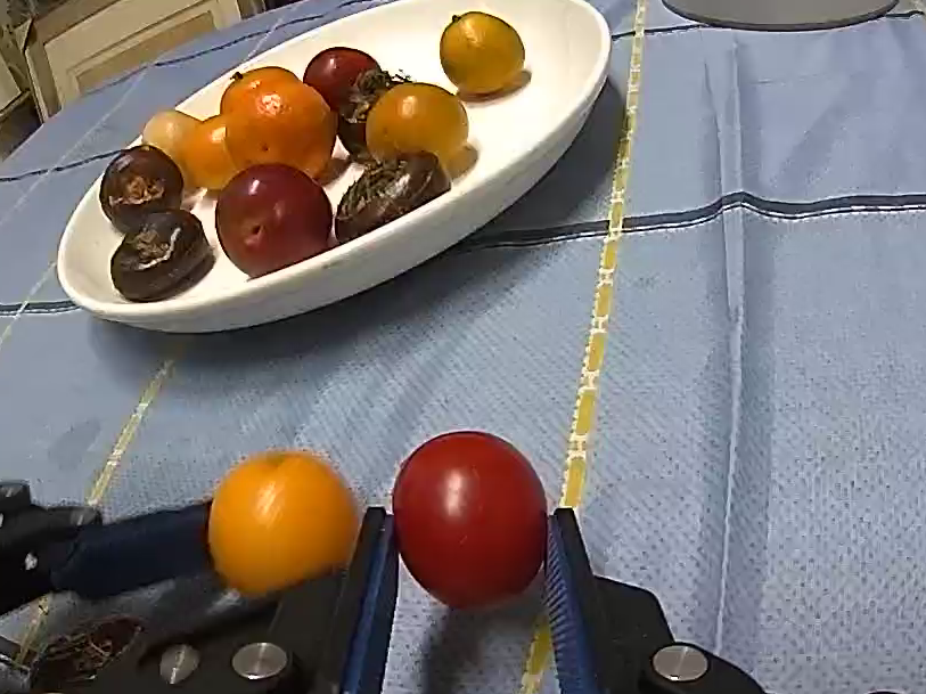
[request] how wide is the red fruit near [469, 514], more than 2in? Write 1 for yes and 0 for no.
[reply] 0
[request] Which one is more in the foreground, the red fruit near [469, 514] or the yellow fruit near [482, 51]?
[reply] The red fruit
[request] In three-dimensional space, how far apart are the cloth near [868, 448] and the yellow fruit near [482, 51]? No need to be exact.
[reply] 22cm
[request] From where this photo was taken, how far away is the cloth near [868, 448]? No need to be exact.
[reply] 14cm
